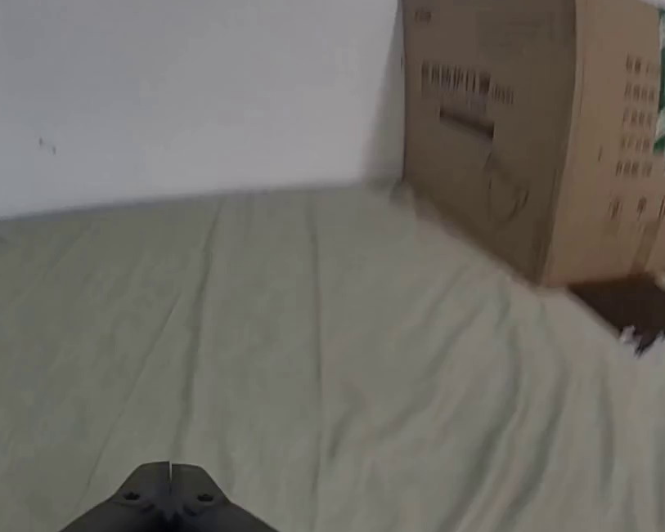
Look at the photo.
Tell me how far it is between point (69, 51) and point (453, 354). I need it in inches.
Close to 39.9 in.

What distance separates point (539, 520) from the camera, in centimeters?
Maybe 38.6 cm.

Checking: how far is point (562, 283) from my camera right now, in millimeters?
It's about 794 mm away.

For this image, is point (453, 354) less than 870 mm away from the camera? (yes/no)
Yes.

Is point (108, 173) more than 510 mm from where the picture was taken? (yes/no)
Yes.

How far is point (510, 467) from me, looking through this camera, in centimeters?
Depth: 44.1 cm.

